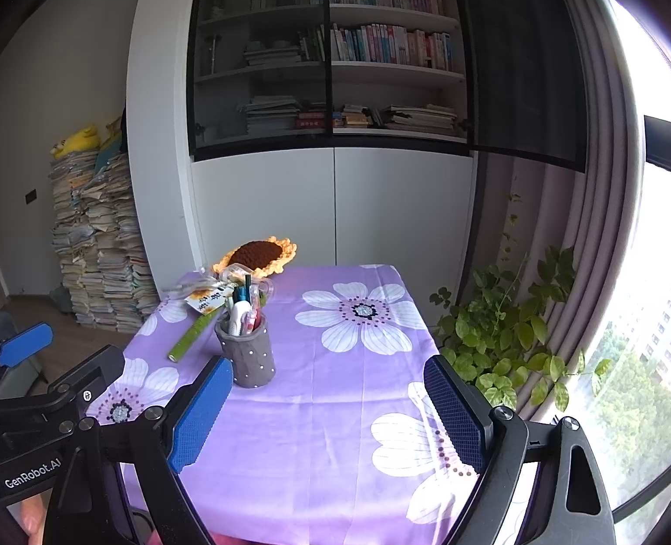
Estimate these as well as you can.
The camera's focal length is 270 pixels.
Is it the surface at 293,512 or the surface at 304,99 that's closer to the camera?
The surface at 293,512.
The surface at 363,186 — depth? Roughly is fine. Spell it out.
Eighty-nine centimetres.
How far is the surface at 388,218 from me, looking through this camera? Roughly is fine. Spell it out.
Ninety-five centimetres.
